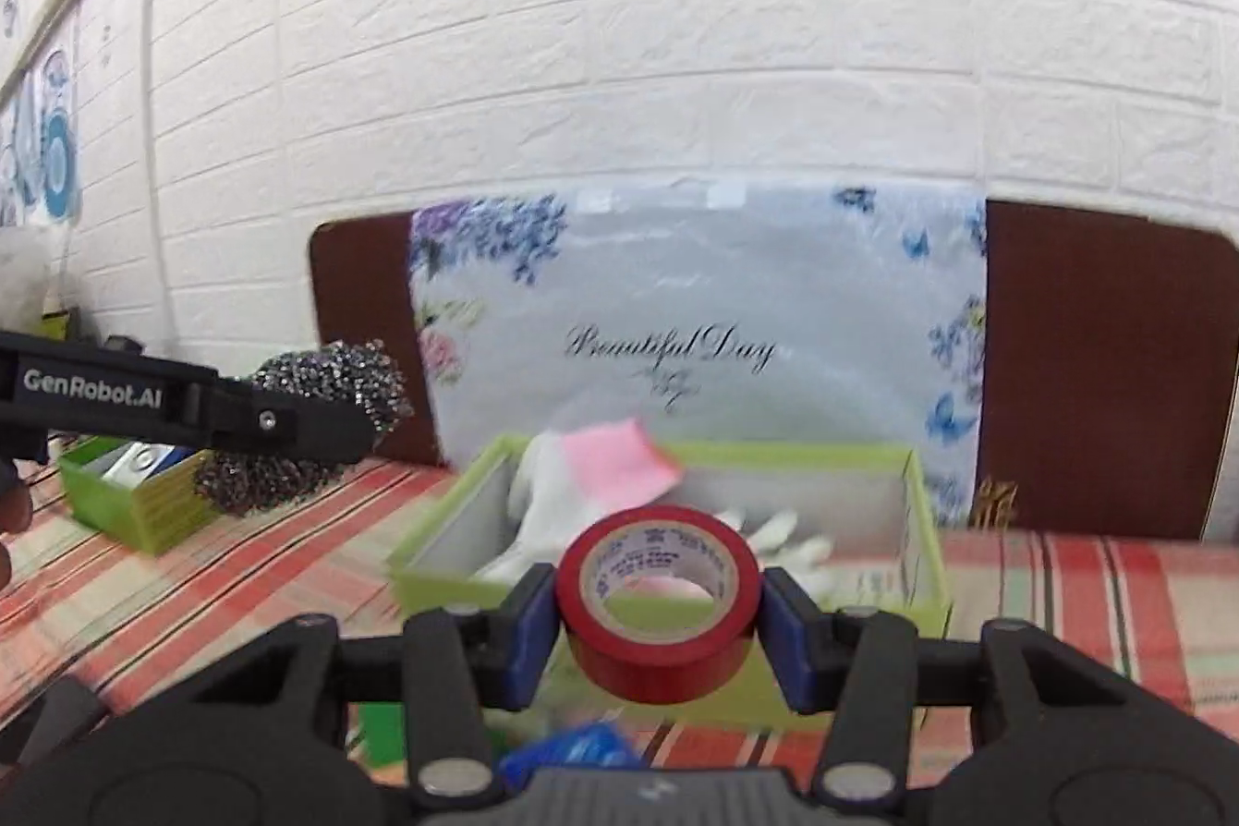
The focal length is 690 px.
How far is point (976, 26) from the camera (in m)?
0.383
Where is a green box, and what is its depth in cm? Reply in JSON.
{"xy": [153, 516], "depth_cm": 48.3}
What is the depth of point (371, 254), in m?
0.614
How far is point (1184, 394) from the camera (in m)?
0.387
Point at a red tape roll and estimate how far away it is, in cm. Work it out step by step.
Position in the image: (646, 541)
Edges: (637, 508), (688, 701)
Apparent size = √((688 − 637)² + (701 − 508)²) = 200 px
Real size ≈ 3.9 cm
Distance = focal length × real size ÷ apparent size = 690 × 3.9 ÷ 200 = 13.5 cm
